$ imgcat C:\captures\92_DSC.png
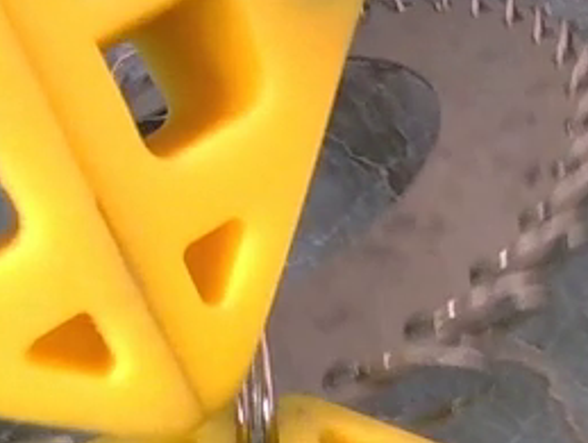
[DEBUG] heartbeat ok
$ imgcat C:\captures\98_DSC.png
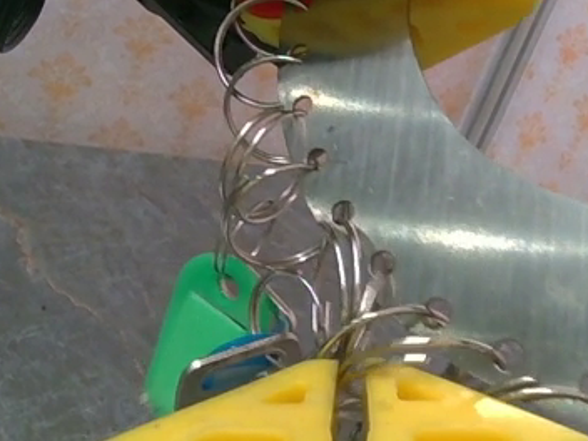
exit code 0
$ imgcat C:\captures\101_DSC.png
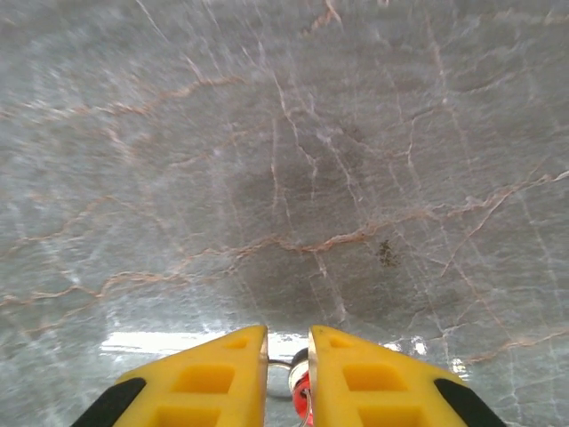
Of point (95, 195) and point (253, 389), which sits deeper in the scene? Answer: The more distant is point (95, 195).
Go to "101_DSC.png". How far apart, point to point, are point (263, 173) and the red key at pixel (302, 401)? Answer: Close to 0.076 m.
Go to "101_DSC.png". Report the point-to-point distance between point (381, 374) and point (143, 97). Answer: 0.099 m or so.
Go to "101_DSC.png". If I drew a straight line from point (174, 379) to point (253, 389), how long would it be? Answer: I'd say 0.015 m.
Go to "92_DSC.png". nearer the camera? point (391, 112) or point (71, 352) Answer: Pretty sure it's point (71, 352).
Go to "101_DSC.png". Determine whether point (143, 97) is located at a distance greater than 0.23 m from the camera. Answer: No.
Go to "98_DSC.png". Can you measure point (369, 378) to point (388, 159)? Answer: That's roughly 0.034 m.
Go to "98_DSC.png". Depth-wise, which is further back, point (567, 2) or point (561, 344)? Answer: I think point (567, 2).
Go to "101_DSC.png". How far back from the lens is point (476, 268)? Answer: 0.106 m from the camera.
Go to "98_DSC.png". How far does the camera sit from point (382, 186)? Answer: Roughly 0.101 m from the viewpoint.
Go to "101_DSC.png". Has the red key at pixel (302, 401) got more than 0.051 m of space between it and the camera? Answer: Yes.
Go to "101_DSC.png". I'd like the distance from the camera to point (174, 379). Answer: Roughly 0.065 m from the viewpoint.
